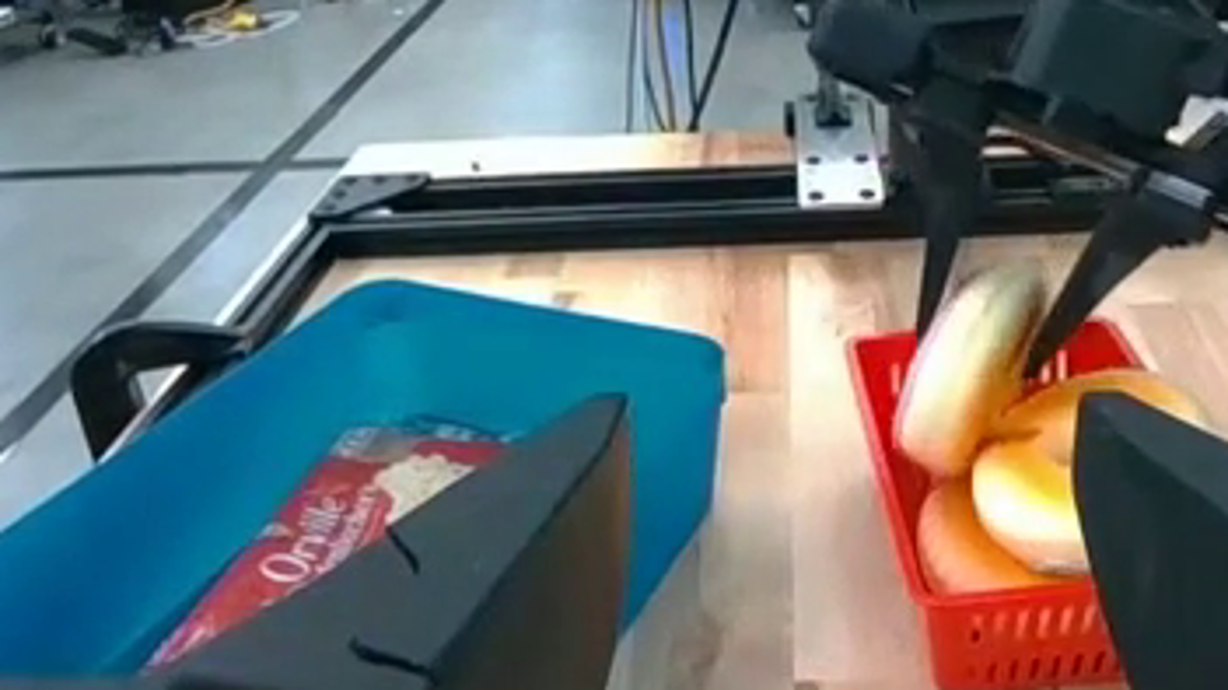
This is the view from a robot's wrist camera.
If this image were split down the middle into two tiles, which tile would hold the part of the blue bin @ (61, 604), right or left?
=> Left
Would the part of the blue bin @ (61, 604) be in the half of this photo touching the neighbouring image if the neighbour went on the left?
=> Yes
